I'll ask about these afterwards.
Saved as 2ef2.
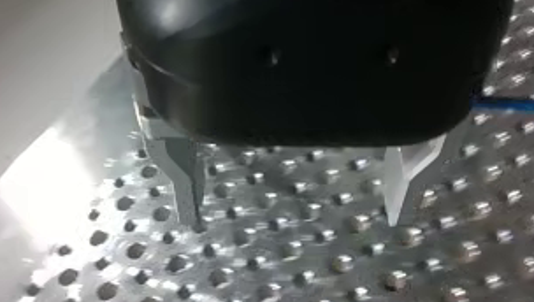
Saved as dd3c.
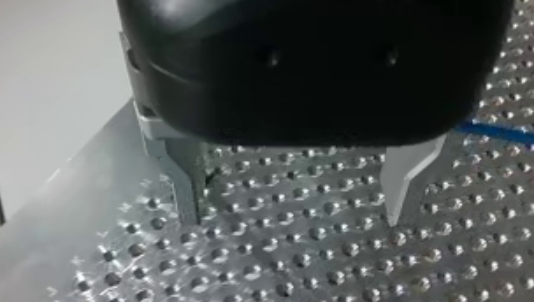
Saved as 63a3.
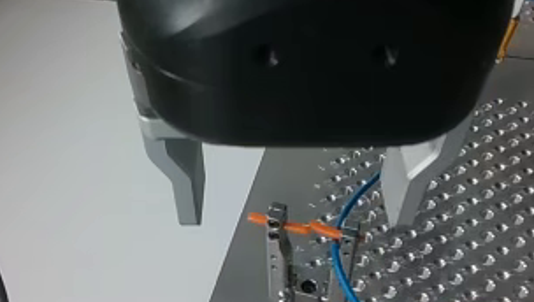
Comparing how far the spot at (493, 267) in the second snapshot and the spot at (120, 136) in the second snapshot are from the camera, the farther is the spot at (120, 136) in the second snapshot.
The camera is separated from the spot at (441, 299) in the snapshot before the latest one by 28 cm.
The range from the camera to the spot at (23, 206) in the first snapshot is 24 cm.
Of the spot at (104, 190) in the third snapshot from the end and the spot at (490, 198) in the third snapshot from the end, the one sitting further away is the spot at (104, 190) in the third snapshot from the end.
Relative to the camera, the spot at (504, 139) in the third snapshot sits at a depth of 44 cm.
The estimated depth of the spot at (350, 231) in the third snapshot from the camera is 17 cm.
